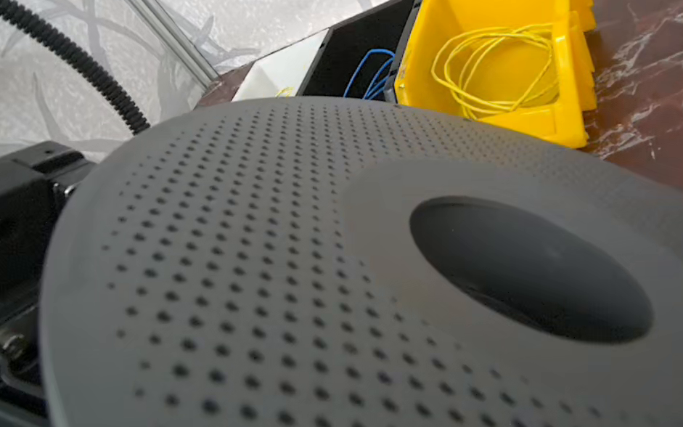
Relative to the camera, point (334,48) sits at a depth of 50.1 cm.
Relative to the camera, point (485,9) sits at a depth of 42.8 cm.
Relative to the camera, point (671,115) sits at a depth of 31.7 cm.
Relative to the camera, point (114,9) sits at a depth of 84.0 cm.
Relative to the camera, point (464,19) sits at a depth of 44.4 cm.
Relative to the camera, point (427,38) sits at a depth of 39.9 cm.
